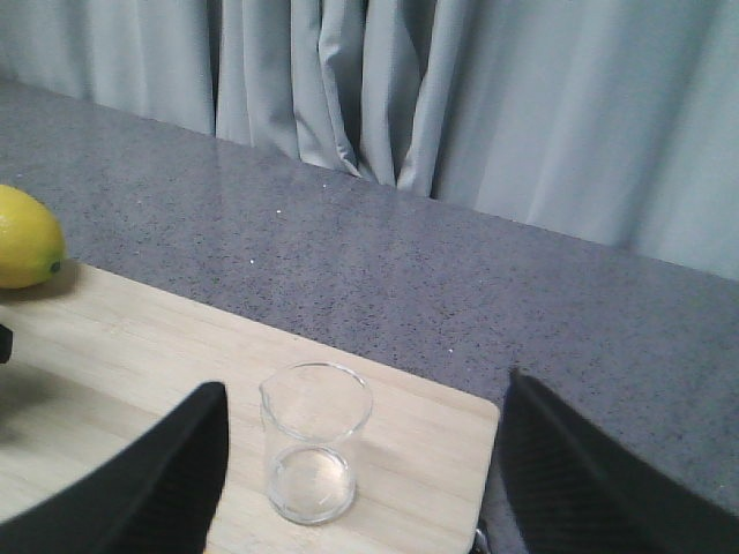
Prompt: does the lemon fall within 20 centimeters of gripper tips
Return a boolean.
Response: false

